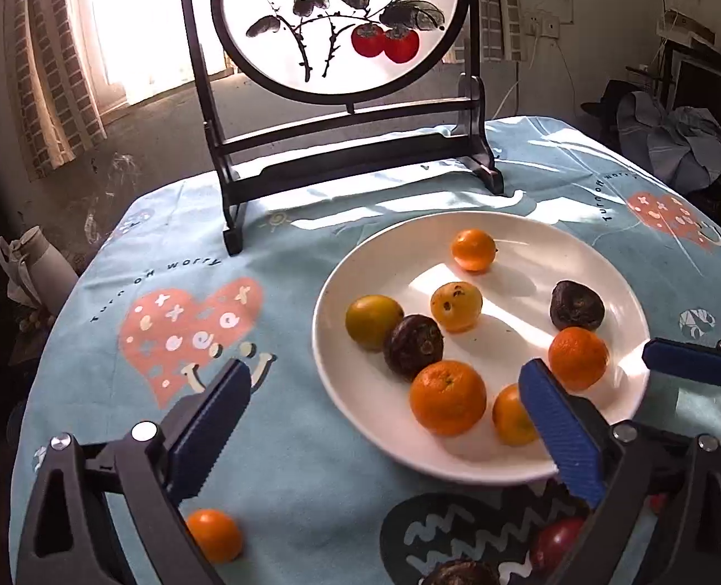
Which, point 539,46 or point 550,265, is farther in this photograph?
point 539,46

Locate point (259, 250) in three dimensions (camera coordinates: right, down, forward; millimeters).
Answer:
(-110, -44, 356)

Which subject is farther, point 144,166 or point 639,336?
point 144,166

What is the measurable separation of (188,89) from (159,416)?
940 mm

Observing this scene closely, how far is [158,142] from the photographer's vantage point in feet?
2.766

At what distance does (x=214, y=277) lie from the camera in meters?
0.340

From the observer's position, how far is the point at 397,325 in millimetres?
230

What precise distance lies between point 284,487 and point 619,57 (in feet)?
5.398

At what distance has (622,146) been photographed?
77.0cm

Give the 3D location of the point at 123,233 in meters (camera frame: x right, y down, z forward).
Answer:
(-0.378, -0.083, 0.440)

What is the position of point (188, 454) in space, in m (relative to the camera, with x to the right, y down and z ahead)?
(-0.044, 0.042, 0.072)

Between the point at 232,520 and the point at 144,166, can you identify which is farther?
the point at 144,166

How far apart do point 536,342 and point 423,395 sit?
110 millimetres

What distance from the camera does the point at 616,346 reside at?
0.206 metres

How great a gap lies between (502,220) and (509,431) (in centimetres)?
21.3

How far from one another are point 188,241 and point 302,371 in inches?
10.43

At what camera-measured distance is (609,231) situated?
0.304 meters

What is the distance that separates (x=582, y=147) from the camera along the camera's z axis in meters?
0.457

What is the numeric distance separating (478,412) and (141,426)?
16.9 cm

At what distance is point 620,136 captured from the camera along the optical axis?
30.28 inches

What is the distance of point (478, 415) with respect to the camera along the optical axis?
182mm

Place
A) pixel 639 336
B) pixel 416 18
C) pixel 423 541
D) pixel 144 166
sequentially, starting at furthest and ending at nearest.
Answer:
pixel 144 166, pixel 416 18, pixel 639 336, pixel 423 541

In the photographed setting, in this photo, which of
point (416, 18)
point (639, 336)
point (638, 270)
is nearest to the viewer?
point (639, 336)
